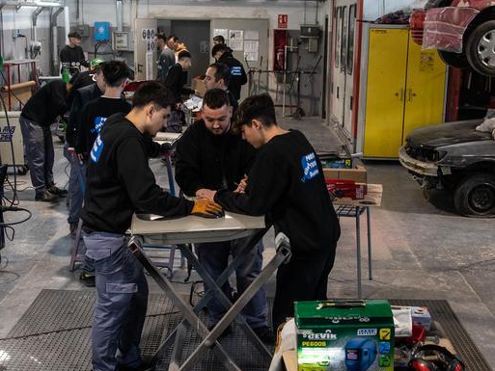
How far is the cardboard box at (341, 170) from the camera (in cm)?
622.7
